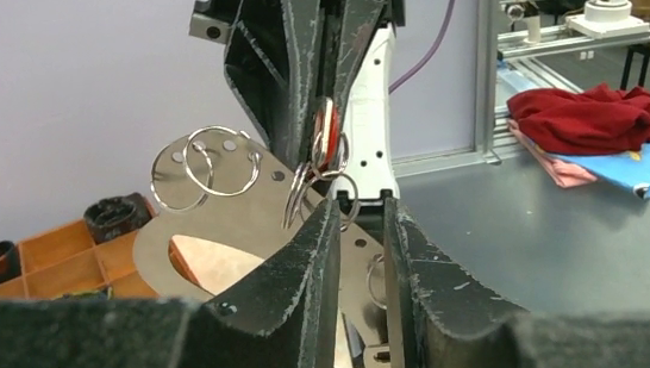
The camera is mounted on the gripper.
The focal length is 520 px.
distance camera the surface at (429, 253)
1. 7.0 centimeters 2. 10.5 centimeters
2
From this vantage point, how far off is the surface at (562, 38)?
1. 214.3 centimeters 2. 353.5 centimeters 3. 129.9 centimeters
3
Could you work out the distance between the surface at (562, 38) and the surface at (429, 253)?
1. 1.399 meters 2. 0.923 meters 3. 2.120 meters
1
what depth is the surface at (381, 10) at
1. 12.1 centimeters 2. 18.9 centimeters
2
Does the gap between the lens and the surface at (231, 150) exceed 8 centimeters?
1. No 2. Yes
2
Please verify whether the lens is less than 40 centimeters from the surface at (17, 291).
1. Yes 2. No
2
